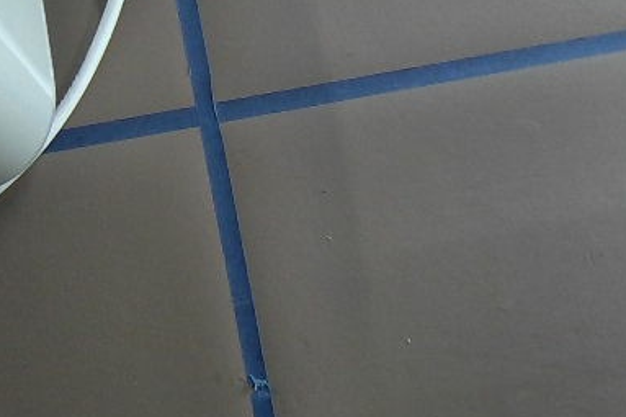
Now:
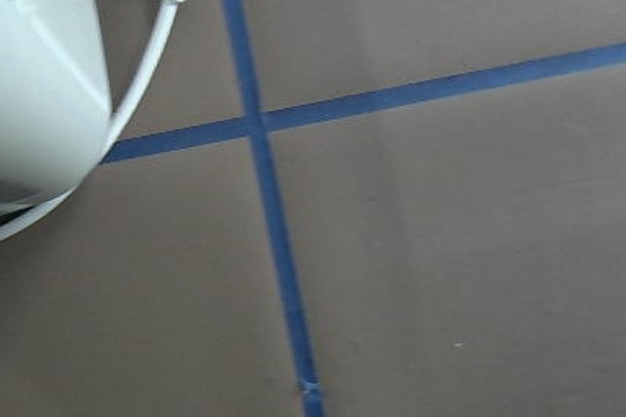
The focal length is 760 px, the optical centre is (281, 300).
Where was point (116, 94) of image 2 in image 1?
[63, 80]
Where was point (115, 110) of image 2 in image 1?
[61, 97]
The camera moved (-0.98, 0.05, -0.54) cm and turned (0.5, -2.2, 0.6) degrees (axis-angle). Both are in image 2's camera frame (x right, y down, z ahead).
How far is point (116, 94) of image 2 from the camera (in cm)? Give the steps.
Match in image 1: (63, 80)
Lens distortion: small
Without the rotation = (63, 80) rotated by (-0.5, 2.2, -0.6) degrees = (93, 91)
Parallax in x = 93 - 116 = -23 px
Pixels from centre = 93 - 281 = -188 px
Depth = (focal length * move right - pixels from centre * move ahead) / parallax = (760 * (-0.98) - (-188) * (-0.54)) / (-23) = (-744.8 - 101.52) / (-23) = -846.32 / (-23) = 36.8 cm
